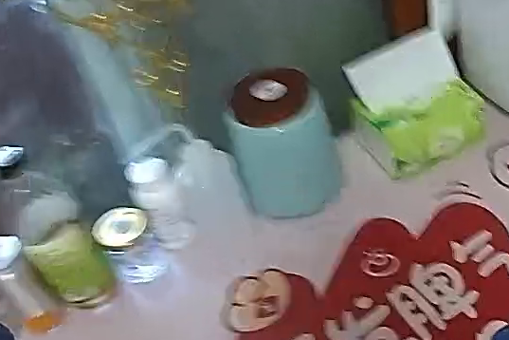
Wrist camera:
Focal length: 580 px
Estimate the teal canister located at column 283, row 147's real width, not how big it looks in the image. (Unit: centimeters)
10.0cm
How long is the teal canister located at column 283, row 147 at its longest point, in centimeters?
15.7cm
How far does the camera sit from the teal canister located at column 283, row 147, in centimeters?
56.6cm
